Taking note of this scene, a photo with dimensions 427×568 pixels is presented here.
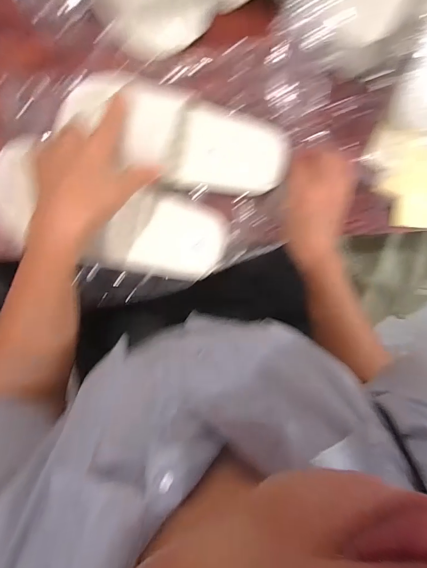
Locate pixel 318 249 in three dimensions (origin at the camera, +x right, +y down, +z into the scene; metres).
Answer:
(0.138, -0.046, 0.438)

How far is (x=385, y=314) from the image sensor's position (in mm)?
1049

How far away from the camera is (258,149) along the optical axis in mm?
420

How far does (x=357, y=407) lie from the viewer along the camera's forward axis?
252 millimetres

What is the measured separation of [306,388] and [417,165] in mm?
460

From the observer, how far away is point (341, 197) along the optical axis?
16.77 inches

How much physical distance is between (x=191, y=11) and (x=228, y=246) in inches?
10.90

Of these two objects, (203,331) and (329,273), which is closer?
(203,331)

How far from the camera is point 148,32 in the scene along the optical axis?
0.393m

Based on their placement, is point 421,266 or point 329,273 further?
point 421,266

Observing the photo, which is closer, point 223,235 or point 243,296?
point 223,235

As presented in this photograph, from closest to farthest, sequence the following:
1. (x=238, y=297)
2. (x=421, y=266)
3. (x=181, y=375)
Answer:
(x=181, y=375), (x=238, y=297), (x=421, y=266)

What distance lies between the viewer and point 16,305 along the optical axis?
32.3 centimetres

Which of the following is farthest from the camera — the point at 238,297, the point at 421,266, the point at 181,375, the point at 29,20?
the point at 421,266

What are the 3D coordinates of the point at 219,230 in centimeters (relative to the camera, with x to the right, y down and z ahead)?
(0.7, -6.9, 43.4)

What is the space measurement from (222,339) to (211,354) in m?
0.034

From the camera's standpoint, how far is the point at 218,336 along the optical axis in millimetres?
359

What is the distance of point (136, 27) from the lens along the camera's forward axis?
38.8 cm

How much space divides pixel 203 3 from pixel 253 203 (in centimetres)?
23.6

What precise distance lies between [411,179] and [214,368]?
0.475m

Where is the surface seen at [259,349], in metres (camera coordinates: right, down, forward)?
(0.044, 0.062, 0.317)

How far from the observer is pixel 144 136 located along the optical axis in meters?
0.368

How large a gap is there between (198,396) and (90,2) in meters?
0.447
